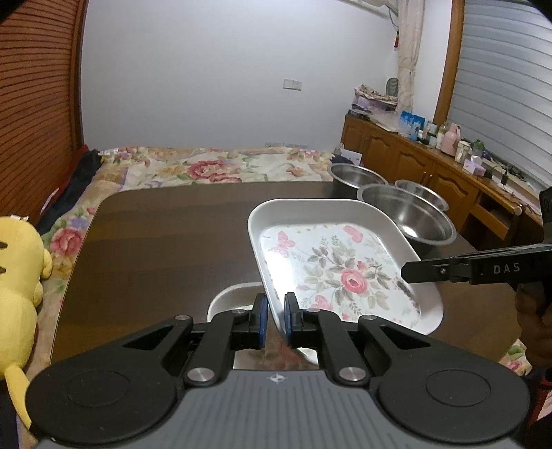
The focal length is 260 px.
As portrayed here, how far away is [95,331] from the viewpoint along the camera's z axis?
191 millimetres

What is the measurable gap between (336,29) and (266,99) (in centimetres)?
97.0

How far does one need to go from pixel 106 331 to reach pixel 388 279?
0.869 feet

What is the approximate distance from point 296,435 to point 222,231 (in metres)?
0.322

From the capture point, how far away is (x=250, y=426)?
0.044 metres

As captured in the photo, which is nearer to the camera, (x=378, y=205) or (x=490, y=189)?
(x=378, y=205)

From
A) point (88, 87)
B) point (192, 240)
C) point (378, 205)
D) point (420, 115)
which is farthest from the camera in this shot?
point (420, 115)

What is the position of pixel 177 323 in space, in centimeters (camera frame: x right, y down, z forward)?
(-3.7, 3.1, 8.5)

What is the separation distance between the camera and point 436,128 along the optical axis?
5.303 feet

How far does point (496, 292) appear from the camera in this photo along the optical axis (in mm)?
320

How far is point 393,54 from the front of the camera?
75.19 inches

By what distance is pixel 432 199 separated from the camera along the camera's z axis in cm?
52.1

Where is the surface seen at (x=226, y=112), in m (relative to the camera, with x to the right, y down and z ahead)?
(-0.447, -1.073, 1.947)

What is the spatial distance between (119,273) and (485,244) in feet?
5.987

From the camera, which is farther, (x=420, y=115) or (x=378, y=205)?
(x=420, y=115)

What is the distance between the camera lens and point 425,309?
7.10 inches

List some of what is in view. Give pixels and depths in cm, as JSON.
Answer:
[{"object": "floral plate", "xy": [340, 273], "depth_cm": 19.5}, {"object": "dark table", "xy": [166, 242], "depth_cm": 31.5}]

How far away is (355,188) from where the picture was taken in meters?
0.443
